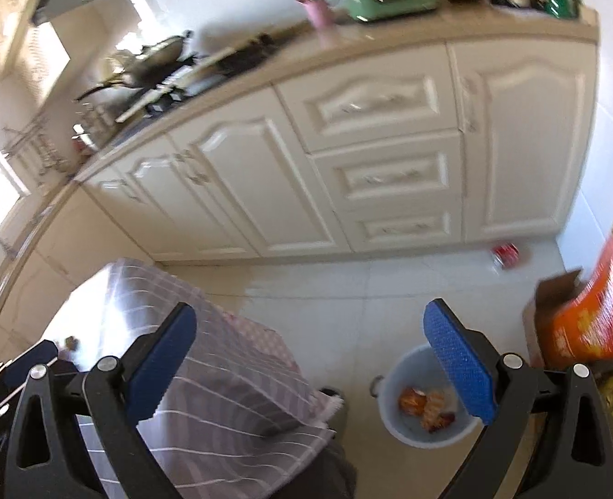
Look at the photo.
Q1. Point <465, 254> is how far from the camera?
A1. ~94.0 centimeters

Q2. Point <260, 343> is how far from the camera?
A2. ~60.2 centimeters

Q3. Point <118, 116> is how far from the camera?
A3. ~131.2 centimeters

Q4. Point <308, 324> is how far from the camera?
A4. ~104.4 centimeters

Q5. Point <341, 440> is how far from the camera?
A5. ~72.4 centimeters

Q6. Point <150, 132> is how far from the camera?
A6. ~76.6 centimeters

